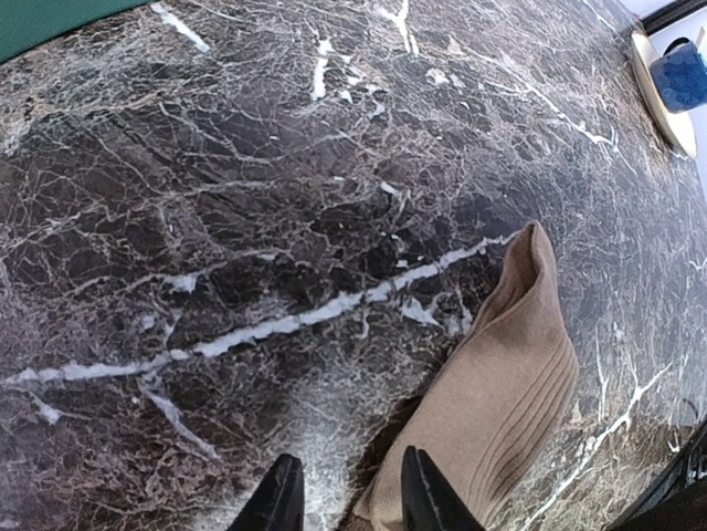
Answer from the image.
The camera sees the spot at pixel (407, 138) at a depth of 17.4 centimeters.
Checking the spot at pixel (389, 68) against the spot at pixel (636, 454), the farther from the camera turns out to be the spot at pixel (636, 454).
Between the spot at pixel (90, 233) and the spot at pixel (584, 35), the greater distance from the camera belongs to the spot at pixel (584, 35).
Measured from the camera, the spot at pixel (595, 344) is 21.7 centimeters away.
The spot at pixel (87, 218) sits 11.5 centimeters from the camera.
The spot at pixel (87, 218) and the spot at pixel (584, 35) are 46.7 centimeters apart.
